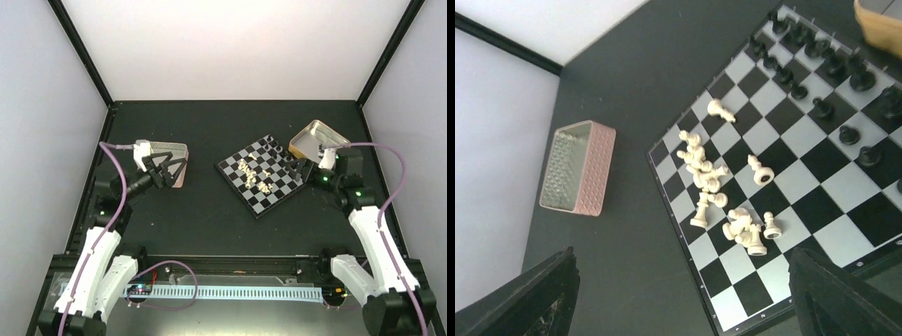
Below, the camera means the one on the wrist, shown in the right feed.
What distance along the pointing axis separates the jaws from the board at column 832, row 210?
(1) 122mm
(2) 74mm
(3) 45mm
1
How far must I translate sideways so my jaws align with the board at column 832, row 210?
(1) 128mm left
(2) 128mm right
2
